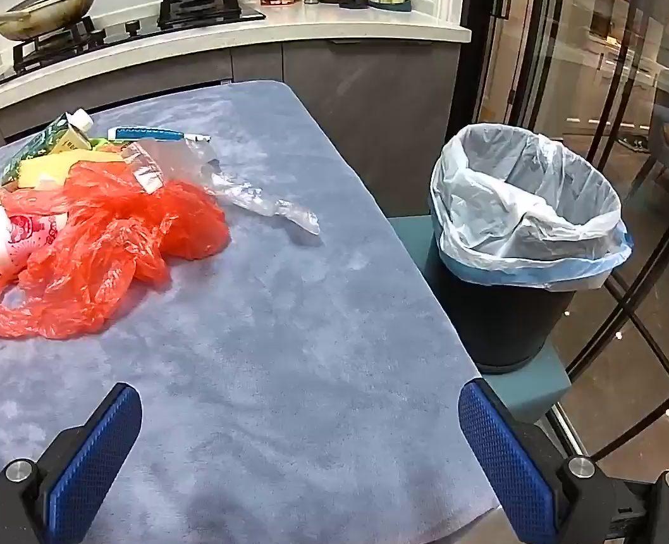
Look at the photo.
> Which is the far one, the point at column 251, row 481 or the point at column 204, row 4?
the point at column 204, row 4
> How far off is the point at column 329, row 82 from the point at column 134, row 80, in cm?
47.0 centimetres
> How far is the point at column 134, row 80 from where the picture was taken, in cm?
71.5 centimetres
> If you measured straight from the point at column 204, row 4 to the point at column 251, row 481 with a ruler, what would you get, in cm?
115.1 centimetres
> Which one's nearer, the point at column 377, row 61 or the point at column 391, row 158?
the point at column 377, row 61
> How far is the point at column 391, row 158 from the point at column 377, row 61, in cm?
31.5 centimetres
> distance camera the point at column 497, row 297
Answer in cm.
45.0 centimetres
